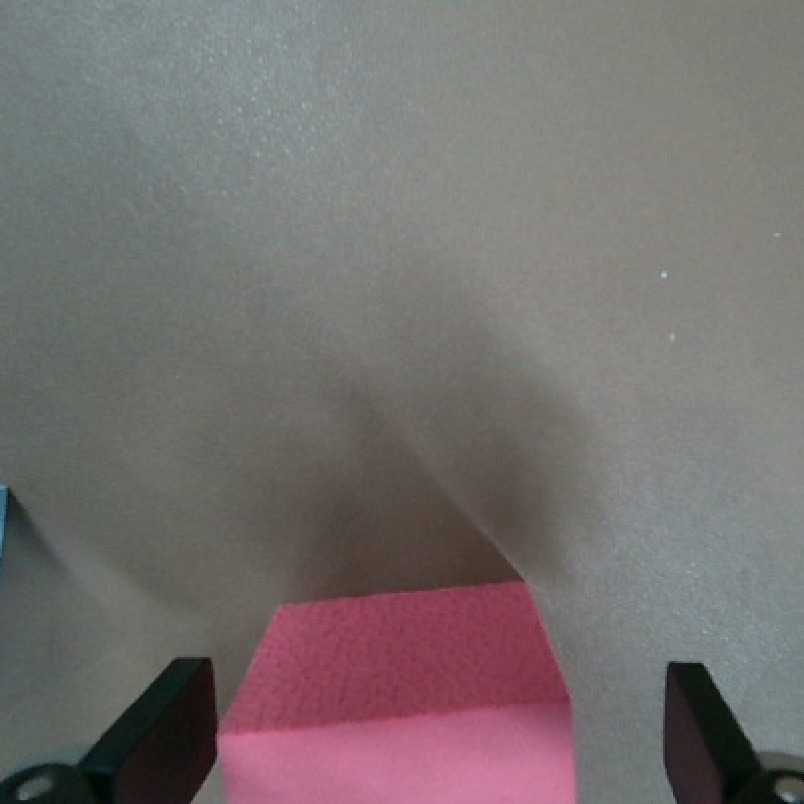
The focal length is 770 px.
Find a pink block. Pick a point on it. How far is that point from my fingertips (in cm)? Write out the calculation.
Where the fingertips would meet: at (439, 706), depth ~ 16.4 cm
Pink block: at (399, 743), depth ~ 12.9 cm
Ahead = object depth - fingertip depth = 12.9 - 16.4 = -3.5 cm
Right of the fingertips ~ -0.5 cm
Down from the fingertips ~ -0.7 cm
Straight-line distance = sqrt(ahead**2 + right**2 + down**2) = sqrt((-3.5)**2 + (-0.5)**2 + (-0.7)**2) = 3.6 cm
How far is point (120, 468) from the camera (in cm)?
17.7
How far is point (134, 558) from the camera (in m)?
0.180
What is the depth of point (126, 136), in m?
0.167
